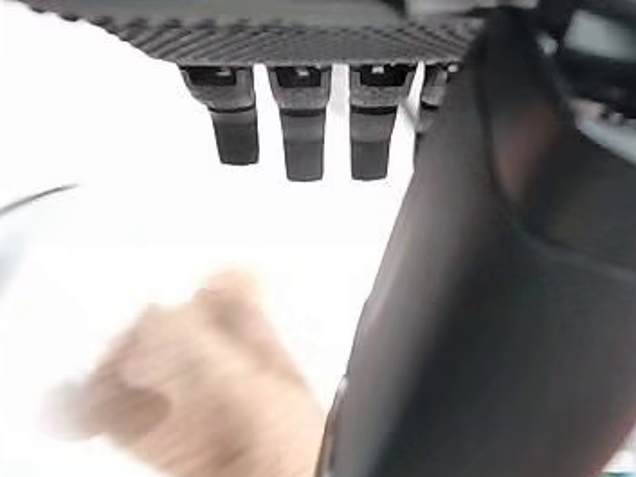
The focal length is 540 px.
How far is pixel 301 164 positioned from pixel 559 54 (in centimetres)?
11.7

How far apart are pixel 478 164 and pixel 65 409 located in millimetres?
278

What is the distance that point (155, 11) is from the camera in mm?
67

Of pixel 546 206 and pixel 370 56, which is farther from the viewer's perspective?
pixel 370 56

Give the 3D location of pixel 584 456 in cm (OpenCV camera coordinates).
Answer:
(3.7, 3.0, 7.7)

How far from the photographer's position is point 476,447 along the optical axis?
0.258 feet

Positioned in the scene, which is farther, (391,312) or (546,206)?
(391,312)

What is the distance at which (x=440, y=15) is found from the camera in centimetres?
6.2

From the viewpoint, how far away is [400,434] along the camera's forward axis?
0.276 feet

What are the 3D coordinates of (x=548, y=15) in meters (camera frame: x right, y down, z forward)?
(0.024, -0.023, 0.054)

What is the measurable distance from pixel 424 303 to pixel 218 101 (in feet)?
0.270

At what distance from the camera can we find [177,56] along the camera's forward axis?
8.7 cm

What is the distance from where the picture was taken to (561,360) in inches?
2.53

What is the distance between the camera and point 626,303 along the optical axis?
0.186ft

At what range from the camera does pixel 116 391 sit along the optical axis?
0.988ft

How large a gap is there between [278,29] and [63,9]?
0.087 ft

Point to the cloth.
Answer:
(217,413)
